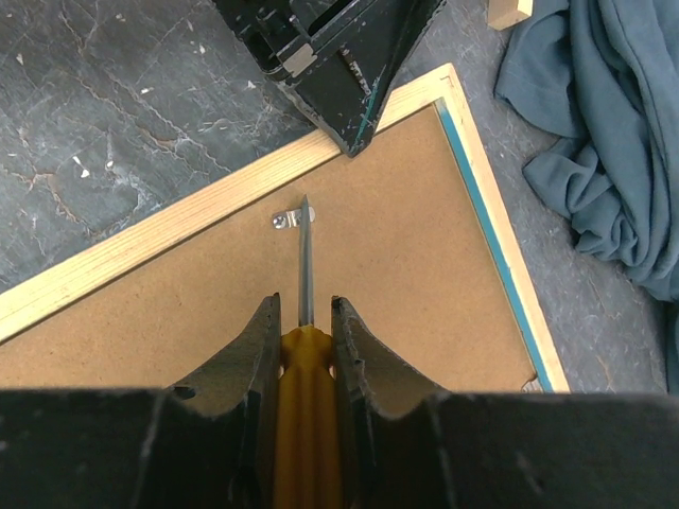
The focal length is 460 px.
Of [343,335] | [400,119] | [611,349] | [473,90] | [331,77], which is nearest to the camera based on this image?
[343,335]

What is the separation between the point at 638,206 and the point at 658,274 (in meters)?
0.067

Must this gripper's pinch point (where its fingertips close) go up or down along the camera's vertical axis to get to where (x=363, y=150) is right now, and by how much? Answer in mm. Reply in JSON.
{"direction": "up", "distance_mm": 66}

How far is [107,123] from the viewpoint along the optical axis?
7.19 inches

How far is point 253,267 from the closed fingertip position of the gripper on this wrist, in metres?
0.067

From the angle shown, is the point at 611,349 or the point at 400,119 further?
the point at 611,349

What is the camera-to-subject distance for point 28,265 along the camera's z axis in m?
0.170

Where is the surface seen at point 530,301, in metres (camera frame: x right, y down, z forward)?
(0.117, 0.029, 0.288)

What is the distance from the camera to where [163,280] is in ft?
0.620

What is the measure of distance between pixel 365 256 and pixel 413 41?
0.344ft

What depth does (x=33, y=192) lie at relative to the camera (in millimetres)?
170

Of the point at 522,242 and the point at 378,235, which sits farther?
the point at 522,242

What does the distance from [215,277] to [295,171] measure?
0.059m

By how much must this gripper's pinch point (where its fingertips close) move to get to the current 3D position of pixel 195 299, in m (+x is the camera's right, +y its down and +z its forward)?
(-0.052, 0.002, 0.047)

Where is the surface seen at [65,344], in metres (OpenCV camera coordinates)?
(-0.107, 0.035, 0.172)

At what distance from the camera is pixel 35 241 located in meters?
0.171

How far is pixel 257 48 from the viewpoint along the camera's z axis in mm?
138

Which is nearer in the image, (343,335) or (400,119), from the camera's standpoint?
(343,335)

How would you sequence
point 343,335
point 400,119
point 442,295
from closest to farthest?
point 343,335 < point 400,119 < point 442,295

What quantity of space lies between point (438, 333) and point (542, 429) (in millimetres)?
237

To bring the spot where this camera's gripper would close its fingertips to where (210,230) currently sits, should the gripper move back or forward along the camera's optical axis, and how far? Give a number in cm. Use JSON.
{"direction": "forward", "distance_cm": 4.9}

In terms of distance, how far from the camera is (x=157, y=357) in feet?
0.621

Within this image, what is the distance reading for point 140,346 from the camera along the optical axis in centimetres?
18.6

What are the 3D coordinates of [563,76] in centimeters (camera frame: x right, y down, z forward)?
(14.6, -11.6, 30.6)

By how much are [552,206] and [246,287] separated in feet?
0.726

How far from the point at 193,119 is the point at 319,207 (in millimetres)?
70

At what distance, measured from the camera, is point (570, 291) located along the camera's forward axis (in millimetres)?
340
